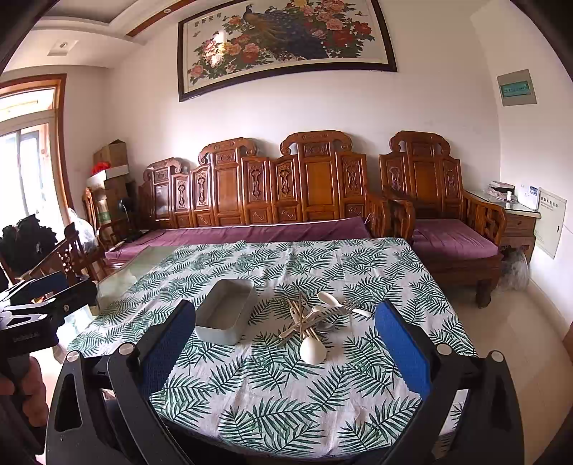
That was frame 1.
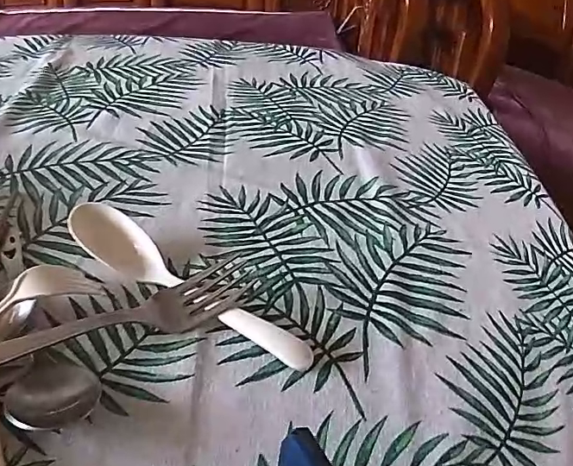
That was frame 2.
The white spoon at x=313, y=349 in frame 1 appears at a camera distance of 40.8 cm.
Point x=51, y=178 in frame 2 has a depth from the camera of 34.3 cm.
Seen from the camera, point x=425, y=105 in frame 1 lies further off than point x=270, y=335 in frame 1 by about 70.6 cm.
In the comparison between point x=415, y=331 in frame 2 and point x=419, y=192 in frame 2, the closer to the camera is point x=415, y=331 in frame 2.
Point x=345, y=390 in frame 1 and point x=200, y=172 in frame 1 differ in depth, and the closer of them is point x=345, y=390 in frame 1.
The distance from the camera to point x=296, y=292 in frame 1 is 63.7 cm.
